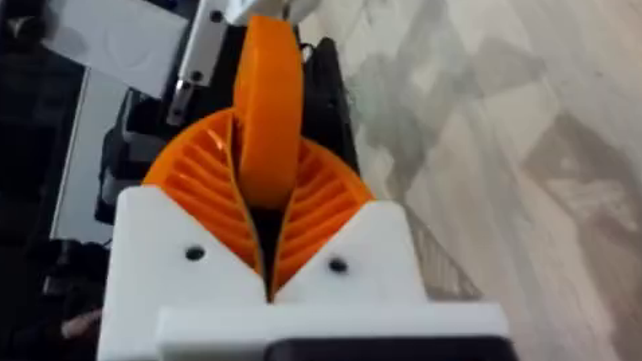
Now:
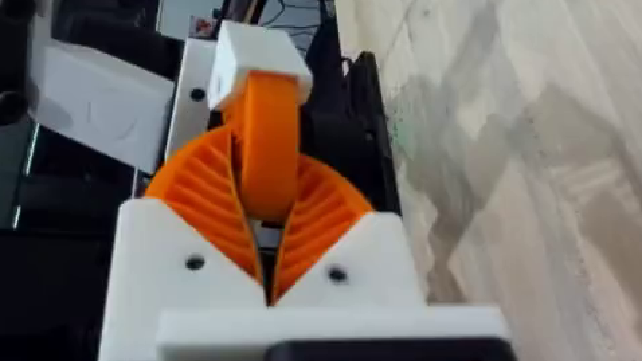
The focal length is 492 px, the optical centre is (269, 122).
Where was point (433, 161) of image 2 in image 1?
[387, 118]
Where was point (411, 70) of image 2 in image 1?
[369, 49]
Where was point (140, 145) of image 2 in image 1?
[152, 71]
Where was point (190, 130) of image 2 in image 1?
[205, 51]
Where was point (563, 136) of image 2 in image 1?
[496, 77]
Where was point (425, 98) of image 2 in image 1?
[382, 70]
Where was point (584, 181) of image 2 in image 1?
[512, 107]
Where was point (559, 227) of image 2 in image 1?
[493, 145]
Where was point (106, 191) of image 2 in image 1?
[22, 204]
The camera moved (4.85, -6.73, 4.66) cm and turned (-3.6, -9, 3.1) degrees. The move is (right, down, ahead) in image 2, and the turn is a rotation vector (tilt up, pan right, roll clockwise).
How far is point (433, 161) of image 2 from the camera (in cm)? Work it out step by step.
In image 1: (387, 118)
Lens distortion: small
With the camera's turn undone = (387, 118) rotated by (3.6, 9, -3.1) degrees = (472, 77)
Parallax in y = 77 - 161 = -84 px
Pixels from centre = 77 - 122 = -45 px
Depth = (focal length × move down - pixels from centre × move ahead) / parallax = (492 × (-6.73) - (-45) × 4.66) / (-84) = (-3311.16 - (-209.7)) / (-84) = -3101.46 / (-84) = 36.9 cm
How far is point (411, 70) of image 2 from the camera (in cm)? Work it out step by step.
In image 1: (369, 49)
Lens distortion: small
With the camera's turn undone = (369, 49) rotated by (3.6, 9, -3.1) degrees = (449, 5)
Parallax in y = 5 - 70 = -65 px
Pixels from centre = 5 - 122 = -117 px
Depth = (focal length × move down - pixels from centre × move ahead) / parallax = (492 × (-6.73) - (-117) × 4.66) / (-65) = (-3311.16 - (-545.22)) / (-65) = -2765.94 / (-65) = 42.6 cm
